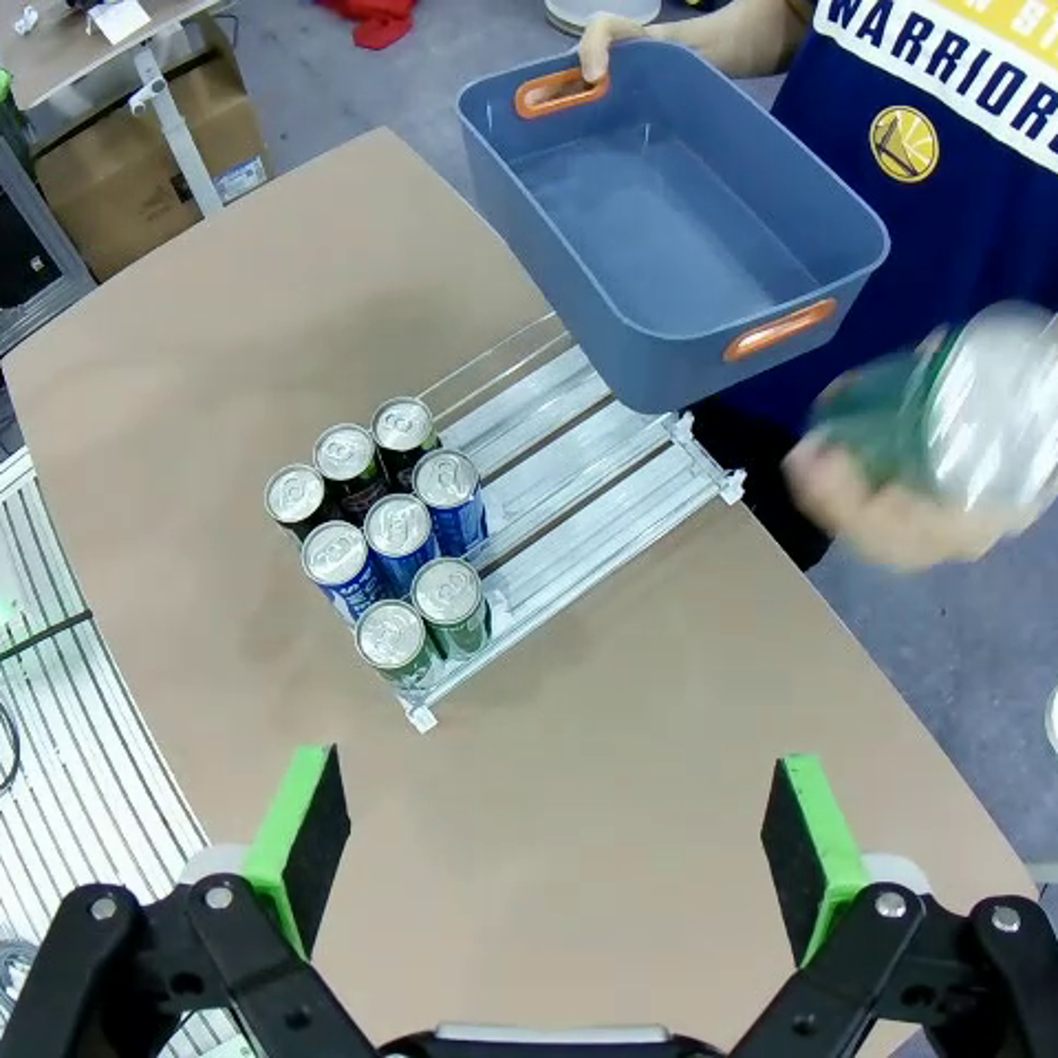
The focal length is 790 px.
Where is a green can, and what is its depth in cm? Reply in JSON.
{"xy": [391, 633], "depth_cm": 56.8}
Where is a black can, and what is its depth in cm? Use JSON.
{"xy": [347, 452], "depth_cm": 63.7}
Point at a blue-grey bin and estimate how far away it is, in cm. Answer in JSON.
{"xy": [684, 232], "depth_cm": 55.9}
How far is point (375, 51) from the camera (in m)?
2.211
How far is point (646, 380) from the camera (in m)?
0.459
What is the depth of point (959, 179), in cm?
49.2
